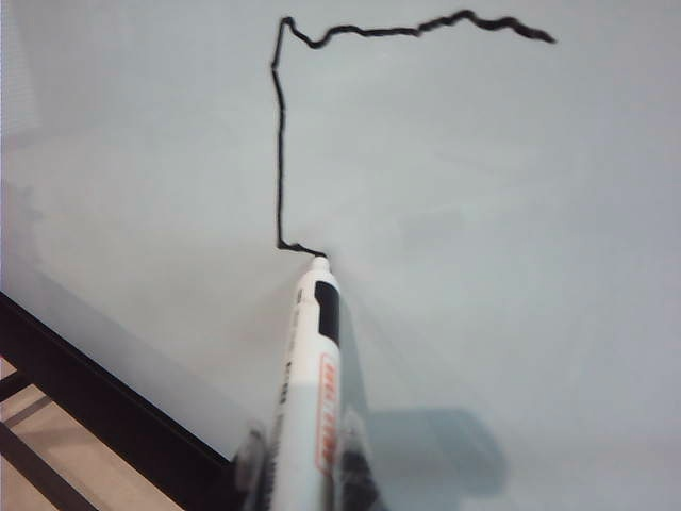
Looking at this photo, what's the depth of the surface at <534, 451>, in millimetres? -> 164
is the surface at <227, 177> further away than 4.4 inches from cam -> yes
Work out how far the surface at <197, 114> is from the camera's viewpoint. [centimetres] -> 19.0
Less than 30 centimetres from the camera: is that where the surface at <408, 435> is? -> yes
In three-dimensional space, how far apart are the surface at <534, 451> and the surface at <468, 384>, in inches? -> 1.2
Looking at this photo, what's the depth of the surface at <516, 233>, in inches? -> 5.3
